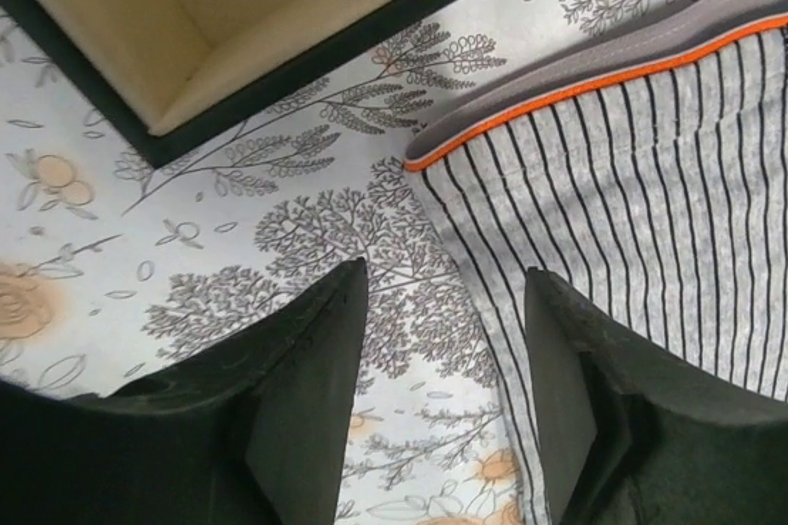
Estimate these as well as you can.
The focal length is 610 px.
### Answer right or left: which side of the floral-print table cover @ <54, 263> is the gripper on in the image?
Right

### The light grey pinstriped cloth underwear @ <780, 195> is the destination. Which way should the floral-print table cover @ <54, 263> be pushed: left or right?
Right

